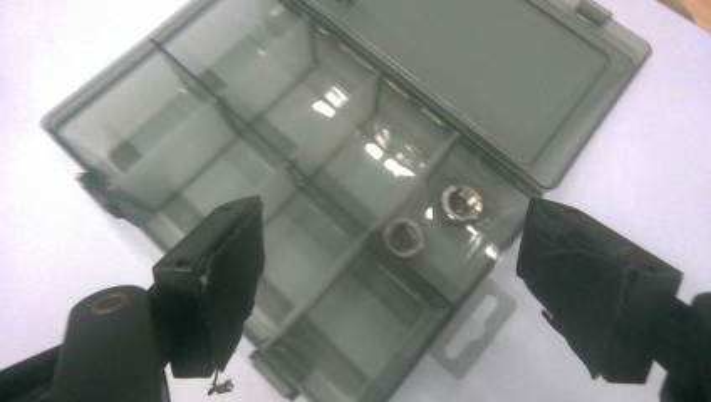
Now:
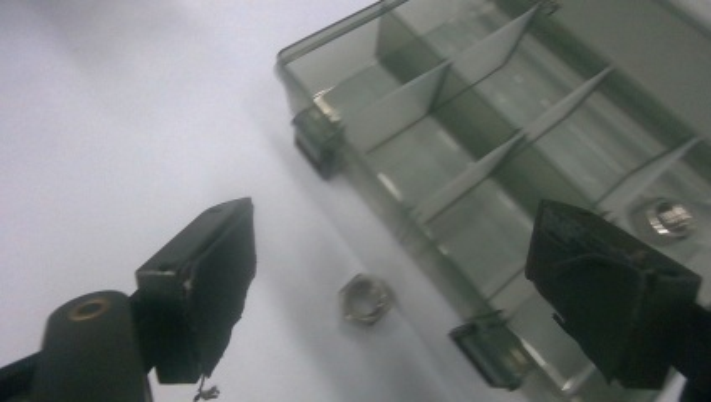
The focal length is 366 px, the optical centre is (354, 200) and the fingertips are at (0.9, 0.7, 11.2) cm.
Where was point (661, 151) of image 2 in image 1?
[439, 145]
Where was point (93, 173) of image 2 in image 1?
out of view
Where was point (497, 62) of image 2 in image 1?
[289, 79]
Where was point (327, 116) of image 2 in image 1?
[105, 174]
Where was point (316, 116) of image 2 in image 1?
[96, 176]
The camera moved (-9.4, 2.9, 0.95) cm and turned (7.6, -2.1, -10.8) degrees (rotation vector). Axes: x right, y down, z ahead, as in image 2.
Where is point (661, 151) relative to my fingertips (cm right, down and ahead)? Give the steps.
Same point in image 1: (439, 145)
Lens distortion: small
Without the rotation = (439, 145) rotated by (-7.6, 2.1, 10.8) degrees = (457, 212)
Disparity in x = 457 - 661 = -204 px
Pixels from centre = 457 - 354 = 103 px
Depth = (focal length × move right - pixels from centre × move ahead) / disparity = (366 × (-9.4) - 103 × 0.95) / (-204) = (-3440.4 - 97.85) / (-204) = -3538.25 / (-204) = 17.3 cm
Right of the camera ≈ 14.7 cm
Down from the camera ≈ -2.3 cm
From the fingertips = (right, down, depth) - fingertips = (14.7, -2.3, 17.3) - (0.9, 0.7, 11.2) = (13.8, -3.0, 6.1) cm
Would the fingertips close on that exact spot? no
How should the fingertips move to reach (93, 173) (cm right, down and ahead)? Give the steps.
Same point in image 1: out of view, so can't triangulate
Depth by eye ≈ 18.7 cm
Right of the camera ≈ -13.5 cm
Down from the camera ≈ -1.4 cm
From the fingertips = (right, down, depth) - fingertips = (-13.5, -1.4, 18.7) - (0.9, 0.7, 11.2) = (-14.4, -2.1, 7.5) cm
Would the fingertips close on that exact spot? no
